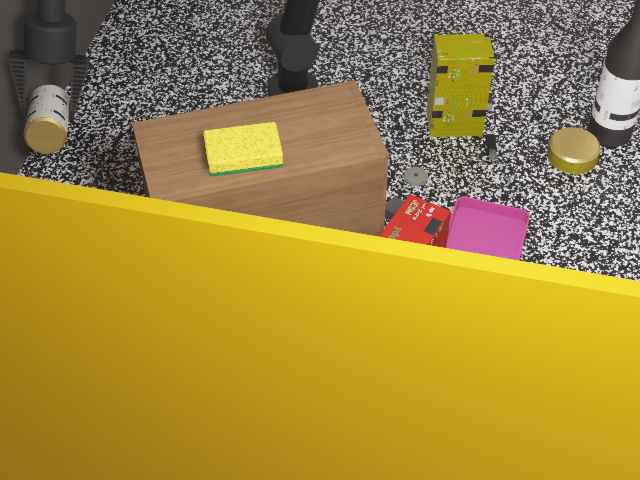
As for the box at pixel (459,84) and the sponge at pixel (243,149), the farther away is the box.
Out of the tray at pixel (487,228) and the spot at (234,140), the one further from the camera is the tray at pixel (487,228).
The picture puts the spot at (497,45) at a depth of 2.03 meters.
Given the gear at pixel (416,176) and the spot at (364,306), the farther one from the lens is the gear at pixel (416,176).
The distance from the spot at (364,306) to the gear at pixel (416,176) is 0.70 meters.
